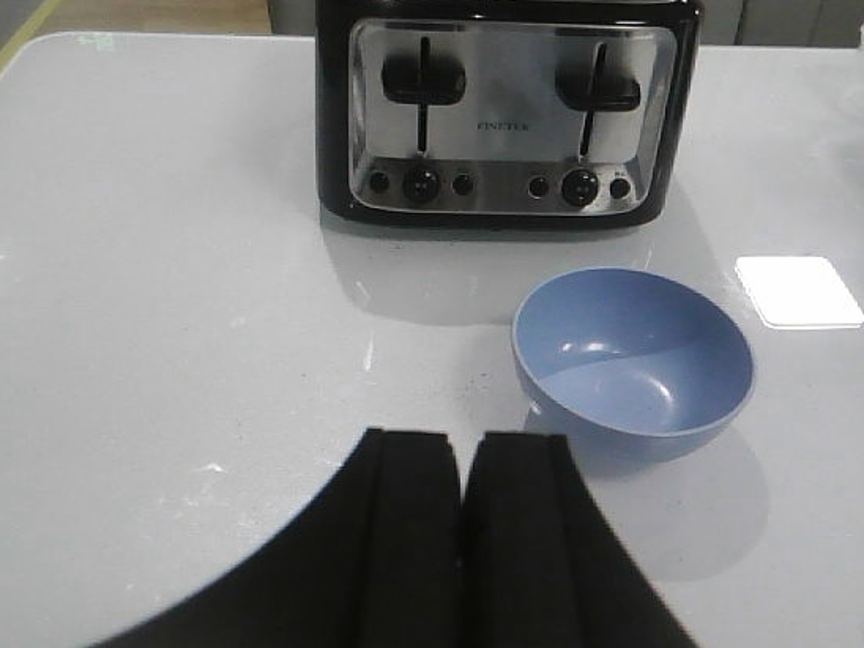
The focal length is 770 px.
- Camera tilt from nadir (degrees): 48
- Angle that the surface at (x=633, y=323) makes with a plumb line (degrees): 28
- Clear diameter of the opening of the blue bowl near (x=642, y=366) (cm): 13.0
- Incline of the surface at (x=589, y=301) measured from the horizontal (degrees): 68
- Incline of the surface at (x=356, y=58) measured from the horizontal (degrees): 90
